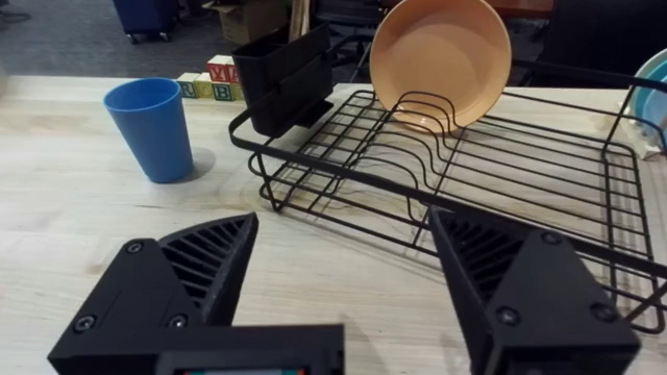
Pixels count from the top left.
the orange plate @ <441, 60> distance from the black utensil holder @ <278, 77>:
0.219m
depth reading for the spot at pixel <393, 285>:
0.338m
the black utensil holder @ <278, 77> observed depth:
0.421m
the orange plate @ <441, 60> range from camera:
0.498m
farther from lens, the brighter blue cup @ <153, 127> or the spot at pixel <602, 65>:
the spot at pixel <602, 65>
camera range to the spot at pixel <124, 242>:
0.381m
